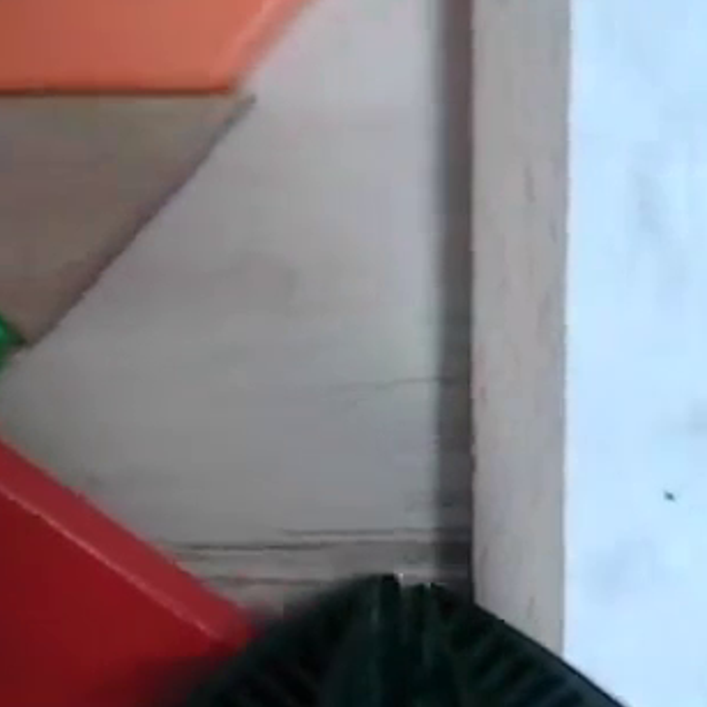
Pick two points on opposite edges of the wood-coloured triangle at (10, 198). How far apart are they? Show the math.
True size ~ 2.5 cm
Edges: (10, 95), (12, 330)
Apparent size = sqrt((12 - 10)**2 + (330 - 95)**2) = 235 px
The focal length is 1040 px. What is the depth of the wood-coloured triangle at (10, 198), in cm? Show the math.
Distance = focal length * true size / apparent size = 1040 * 2.5 / 235 = 11.1 cm
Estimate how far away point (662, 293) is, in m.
0.12
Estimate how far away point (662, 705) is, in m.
0.13
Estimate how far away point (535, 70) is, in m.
0.11
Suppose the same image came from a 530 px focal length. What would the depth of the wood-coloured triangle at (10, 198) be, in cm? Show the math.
Distance = focal length * true size / apparent size = 530 * 2.5 / 235 = 5.6 cm
